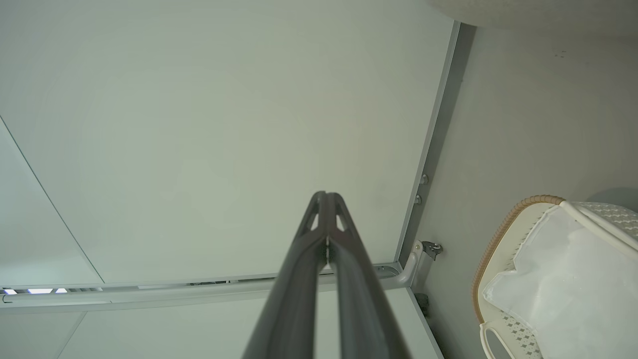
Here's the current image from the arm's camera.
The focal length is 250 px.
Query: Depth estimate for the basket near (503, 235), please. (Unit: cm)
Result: ~38.7 cm
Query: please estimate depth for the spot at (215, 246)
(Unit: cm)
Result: ~85.7 cm
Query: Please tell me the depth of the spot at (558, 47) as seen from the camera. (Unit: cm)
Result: ~43.0 cm
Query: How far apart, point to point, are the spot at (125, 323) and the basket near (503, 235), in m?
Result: ~1.102 m
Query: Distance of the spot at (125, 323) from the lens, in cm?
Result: ~78.3 cm
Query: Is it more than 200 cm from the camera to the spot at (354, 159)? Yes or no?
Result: No
